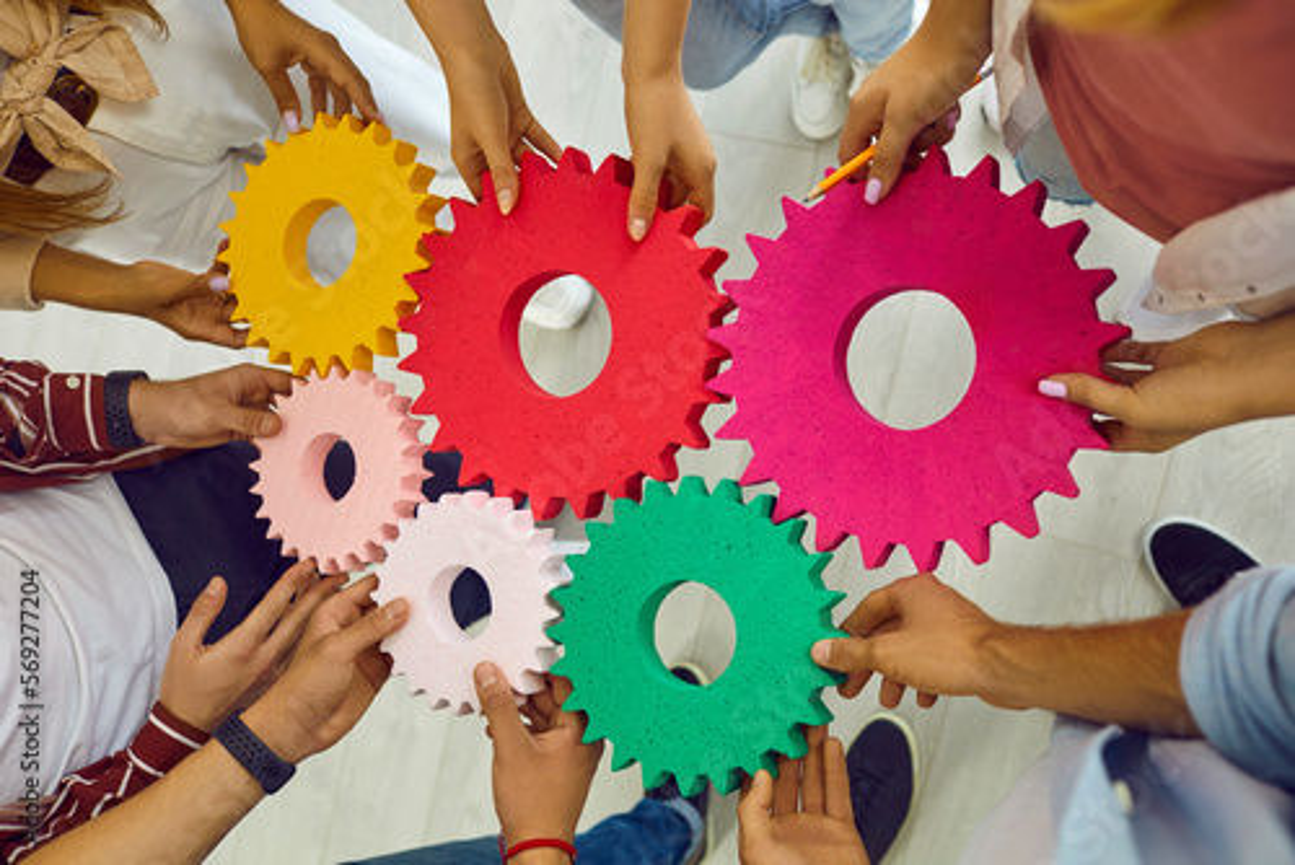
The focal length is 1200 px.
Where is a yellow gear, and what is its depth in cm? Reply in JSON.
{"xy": [288, 229], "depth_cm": 97.6}
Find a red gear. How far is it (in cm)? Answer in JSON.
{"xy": [635, 361], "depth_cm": 87.0}
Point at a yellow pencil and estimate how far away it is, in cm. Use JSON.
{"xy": [863, 159], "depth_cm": 82.0}
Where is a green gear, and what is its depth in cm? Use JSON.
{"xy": [760, 620], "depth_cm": 83.9}
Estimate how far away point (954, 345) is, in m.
1.270
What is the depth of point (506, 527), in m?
0.888
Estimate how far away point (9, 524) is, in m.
0.926
